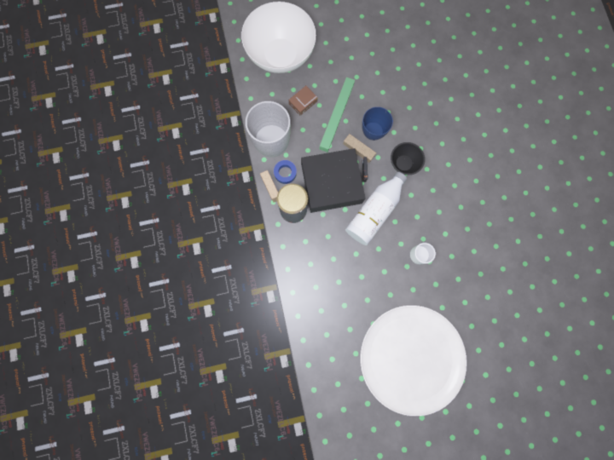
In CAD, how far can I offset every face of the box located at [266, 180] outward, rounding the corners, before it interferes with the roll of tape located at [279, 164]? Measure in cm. 1.2 centimetres
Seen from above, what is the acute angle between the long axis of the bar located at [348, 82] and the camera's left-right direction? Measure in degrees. 70 degrees
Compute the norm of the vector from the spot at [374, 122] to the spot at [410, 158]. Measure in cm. 12.8 centimetres
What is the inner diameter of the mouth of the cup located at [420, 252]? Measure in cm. 4.2 centimetres
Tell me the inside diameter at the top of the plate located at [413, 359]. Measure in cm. 23.5 centimetres
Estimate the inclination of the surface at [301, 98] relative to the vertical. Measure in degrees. 90 degrees
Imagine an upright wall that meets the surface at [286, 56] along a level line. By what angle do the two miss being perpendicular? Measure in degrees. 0 degrees
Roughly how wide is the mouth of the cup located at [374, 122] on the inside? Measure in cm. 6.9 centimetres
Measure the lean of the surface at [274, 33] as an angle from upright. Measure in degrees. 51 degrees
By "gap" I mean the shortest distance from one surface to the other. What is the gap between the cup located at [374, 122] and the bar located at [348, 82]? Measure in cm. 5.6 centimetres
